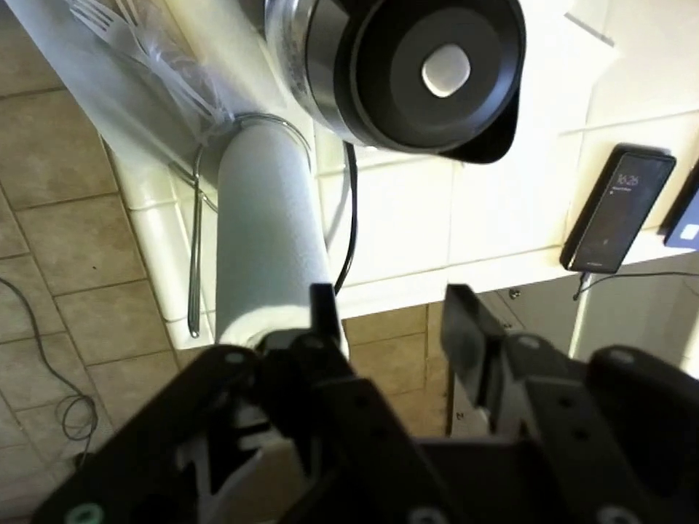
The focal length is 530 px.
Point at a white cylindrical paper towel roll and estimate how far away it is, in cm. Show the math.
Pixel: (270, 237)
Edges: (218, 235), (322, 235)
Span in pixels = 322 - 218 = 104 px
Real span: about 7.8 cm
Distance = focal length * real span / span in pixels = 530 * 7.8 / 104 = 39.8 cm
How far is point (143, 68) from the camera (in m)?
0.48
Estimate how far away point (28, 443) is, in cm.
197.1
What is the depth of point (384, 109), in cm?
30.0
